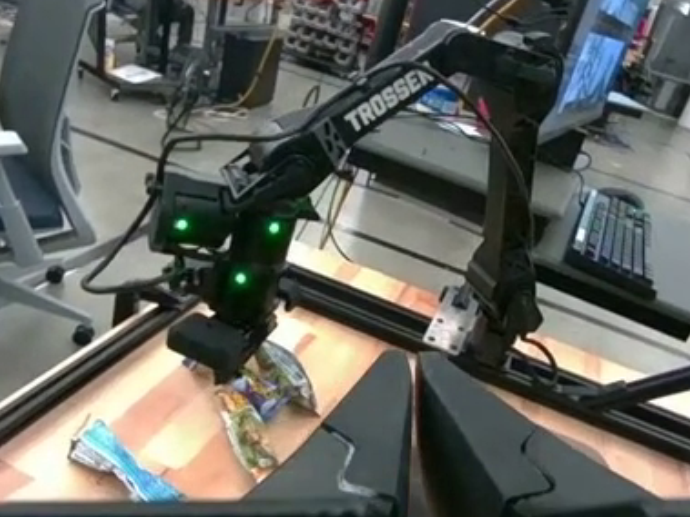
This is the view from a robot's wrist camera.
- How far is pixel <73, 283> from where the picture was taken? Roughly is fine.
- around 218 cm
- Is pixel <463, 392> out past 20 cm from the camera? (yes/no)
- no
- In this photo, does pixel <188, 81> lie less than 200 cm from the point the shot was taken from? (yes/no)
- no
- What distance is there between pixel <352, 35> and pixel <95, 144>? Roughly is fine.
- around 307 cm
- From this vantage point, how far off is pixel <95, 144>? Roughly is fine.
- around 336 cm
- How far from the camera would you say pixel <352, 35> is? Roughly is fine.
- around 562 cm
